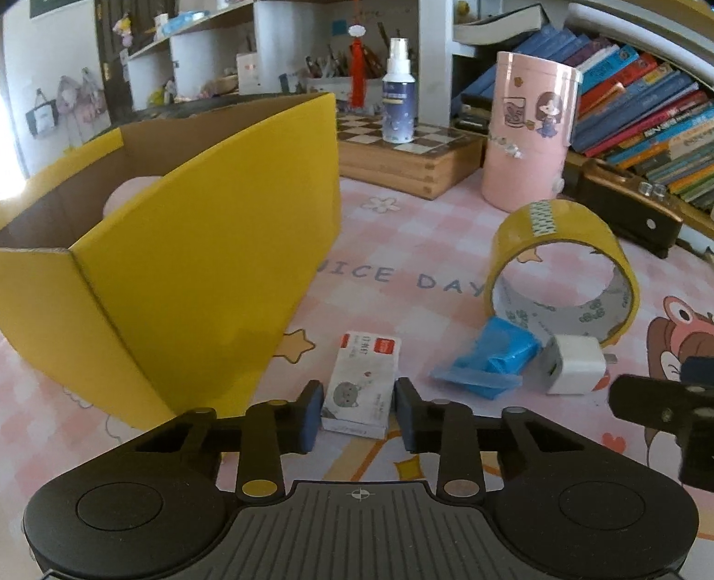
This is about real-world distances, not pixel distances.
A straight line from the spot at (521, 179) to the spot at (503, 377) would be 225 mm long.
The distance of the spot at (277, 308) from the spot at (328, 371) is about 44 mm.
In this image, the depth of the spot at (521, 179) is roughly 290 mm.
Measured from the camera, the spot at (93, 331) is 81 mm away.
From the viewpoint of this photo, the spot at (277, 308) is 187 mm away.
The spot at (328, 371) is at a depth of 178 mm.
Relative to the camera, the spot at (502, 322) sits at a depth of 169 mm.
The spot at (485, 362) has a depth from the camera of 153 mm.
